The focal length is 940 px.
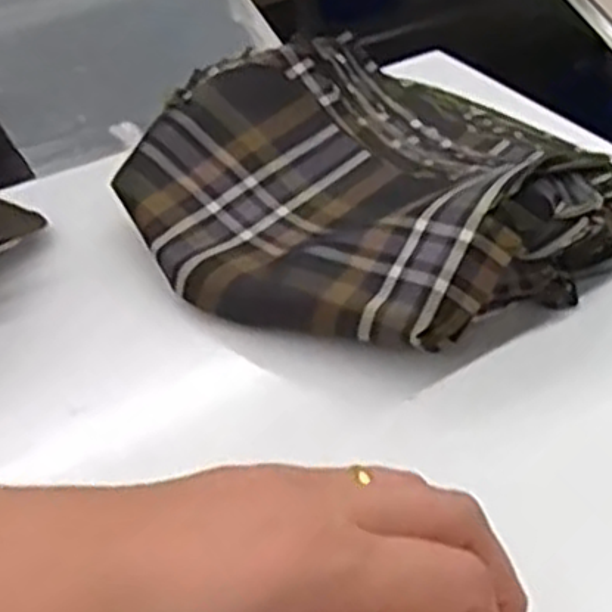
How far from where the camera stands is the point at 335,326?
1.586ft

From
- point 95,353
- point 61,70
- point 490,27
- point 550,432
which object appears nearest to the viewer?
point 550,432

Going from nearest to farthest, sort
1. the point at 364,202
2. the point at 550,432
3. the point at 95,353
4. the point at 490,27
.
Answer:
the point at 550,432
the point at 95,353
the point at 364,202
the point at 490,27

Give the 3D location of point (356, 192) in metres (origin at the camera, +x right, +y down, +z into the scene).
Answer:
(0.031, -0.069, 0.569)

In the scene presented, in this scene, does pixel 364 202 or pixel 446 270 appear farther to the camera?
pixel 364 202

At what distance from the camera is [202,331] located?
0.511 meters

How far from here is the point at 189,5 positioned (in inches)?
35.51

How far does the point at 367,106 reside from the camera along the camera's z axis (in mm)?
621

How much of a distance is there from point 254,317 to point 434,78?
30.6cm

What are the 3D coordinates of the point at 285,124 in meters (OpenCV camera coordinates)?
(-0.013, -0.114, 0.594)

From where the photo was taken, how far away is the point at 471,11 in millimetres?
1900

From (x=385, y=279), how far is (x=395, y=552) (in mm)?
258

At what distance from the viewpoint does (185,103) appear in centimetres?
58.7

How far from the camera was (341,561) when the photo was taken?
222 millimetres

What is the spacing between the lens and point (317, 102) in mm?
606

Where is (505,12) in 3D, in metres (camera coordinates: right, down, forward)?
(0.398, -0.588, 1.843)

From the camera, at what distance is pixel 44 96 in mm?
816

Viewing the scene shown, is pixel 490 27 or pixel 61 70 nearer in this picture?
pixel 61 70

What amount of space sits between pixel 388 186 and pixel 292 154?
63 mm

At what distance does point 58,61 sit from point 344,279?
0.467 m

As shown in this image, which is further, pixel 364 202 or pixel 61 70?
pixel 61 70

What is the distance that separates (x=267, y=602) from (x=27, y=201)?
45.7 centimetres

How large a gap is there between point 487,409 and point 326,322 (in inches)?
3.65
